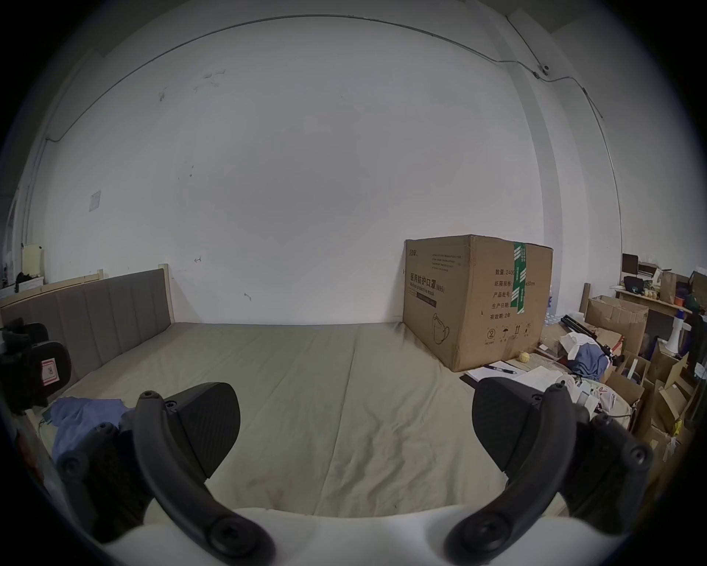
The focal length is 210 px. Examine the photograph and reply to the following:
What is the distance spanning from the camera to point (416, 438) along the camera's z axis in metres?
0.39

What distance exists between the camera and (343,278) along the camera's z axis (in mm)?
1178

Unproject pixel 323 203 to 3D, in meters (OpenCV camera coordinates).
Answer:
(-0.164, -0.439, 1.098)

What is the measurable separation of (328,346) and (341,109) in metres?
1.36

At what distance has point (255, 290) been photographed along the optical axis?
1118 millimetres

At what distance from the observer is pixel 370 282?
3.951 feet

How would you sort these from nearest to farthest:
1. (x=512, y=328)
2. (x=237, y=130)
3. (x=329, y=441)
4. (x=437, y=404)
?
(x=329, y=441)
(x=437, y=404)
(x=512, y=328)
(x=237, y=130)

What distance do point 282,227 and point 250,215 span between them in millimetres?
204

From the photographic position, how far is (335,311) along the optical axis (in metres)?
1.20

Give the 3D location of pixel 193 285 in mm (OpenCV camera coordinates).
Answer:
(-983, 14, 1053)

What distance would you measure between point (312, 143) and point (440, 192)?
82.8 cm

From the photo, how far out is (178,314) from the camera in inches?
41.57

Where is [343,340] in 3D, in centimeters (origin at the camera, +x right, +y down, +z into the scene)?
(-4.7, 26.9, 96.8)

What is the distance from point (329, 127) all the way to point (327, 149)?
6.05 inches

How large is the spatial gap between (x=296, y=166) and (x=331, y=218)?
374 mm

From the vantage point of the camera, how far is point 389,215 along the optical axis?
1.16 m

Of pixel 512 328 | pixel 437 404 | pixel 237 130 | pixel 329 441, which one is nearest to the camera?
pixel 329 441

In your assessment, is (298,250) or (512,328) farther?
(298,250)

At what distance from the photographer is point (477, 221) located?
4.011 ft

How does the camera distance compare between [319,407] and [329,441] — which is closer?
[329,441]

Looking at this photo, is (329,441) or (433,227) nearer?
(329,441)

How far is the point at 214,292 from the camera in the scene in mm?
1081

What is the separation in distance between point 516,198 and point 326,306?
5.404ft
